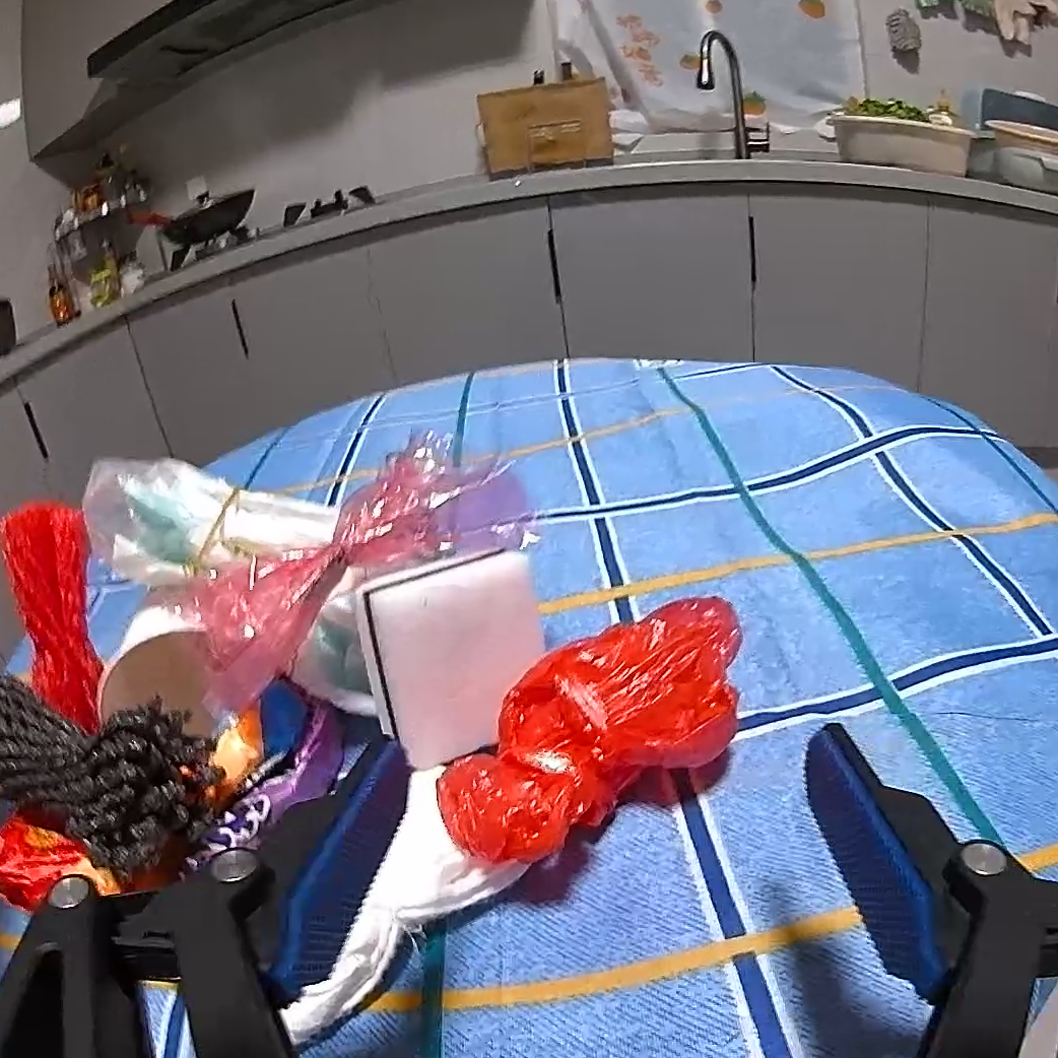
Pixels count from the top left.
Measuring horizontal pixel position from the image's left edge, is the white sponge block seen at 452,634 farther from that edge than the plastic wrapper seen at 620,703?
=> no
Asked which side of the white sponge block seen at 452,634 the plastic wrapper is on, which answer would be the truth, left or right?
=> right
